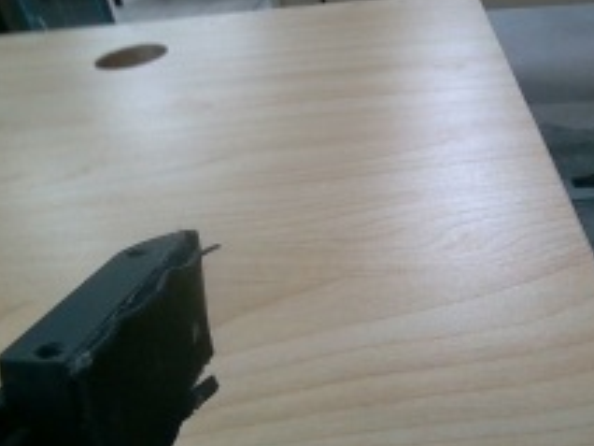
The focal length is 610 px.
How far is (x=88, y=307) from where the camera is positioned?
0.077m

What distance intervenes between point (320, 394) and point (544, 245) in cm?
9.5

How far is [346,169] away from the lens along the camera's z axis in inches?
10.59

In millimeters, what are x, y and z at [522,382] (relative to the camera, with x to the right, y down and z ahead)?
(61, 44, 157)

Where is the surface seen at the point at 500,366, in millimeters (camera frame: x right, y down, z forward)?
(57, 40, 164)

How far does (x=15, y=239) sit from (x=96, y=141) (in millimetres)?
85

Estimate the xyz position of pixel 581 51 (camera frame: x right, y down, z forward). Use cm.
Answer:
(100.3, -60.8, 202.4)

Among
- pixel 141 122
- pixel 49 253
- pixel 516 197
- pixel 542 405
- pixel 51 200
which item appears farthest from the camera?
pixel 141 122

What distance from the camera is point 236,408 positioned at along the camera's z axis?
17.2cm

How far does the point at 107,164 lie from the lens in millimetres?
311

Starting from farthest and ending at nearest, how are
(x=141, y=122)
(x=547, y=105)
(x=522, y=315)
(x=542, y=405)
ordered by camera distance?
(x=547, y=105), (x=141, y=122), (x=522, y=315), (x=542, y=405)

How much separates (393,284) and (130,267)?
5.05 inches

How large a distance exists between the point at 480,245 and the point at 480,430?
78 millimetres

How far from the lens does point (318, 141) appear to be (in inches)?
11.69

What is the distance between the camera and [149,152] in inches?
12.37

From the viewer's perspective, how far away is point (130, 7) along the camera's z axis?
3.297 metres

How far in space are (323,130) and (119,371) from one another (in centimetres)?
24.3

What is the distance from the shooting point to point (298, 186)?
265mm

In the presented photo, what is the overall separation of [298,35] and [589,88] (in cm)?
164.8

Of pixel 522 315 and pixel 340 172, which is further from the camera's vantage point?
pixel 340 172

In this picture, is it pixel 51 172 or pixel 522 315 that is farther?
pixel 51 172

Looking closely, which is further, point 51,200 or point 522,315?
point 51,200

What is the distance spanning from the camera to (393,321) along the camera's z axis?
187mm
